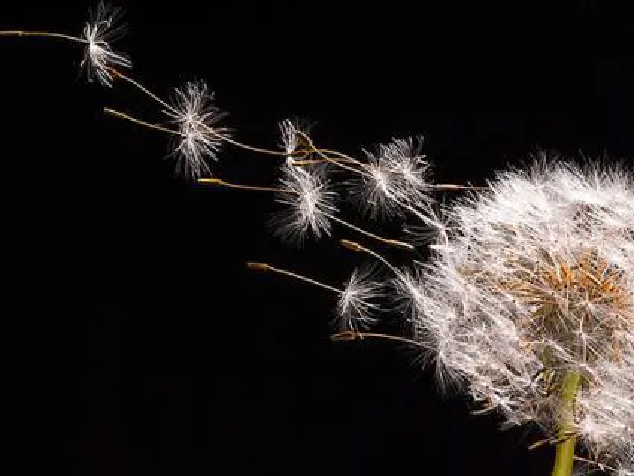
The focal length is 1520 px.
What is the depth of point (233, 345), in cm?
24.9
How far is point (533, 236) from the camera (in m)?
0.19
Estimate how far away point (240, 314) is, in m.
0.25
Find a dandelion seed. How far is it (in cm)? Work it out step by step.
Position in the image: (196, 129)
Endpoints: (194, 82), (197, 178)
Span in the image = √((197 - 194)² + (178 - 82)²) = 96 px
Physical span ≈ 1.3 cm
Depth = focal length · physical span / span in the image = 1520 · 1.3 / 96 = 20.6 cm
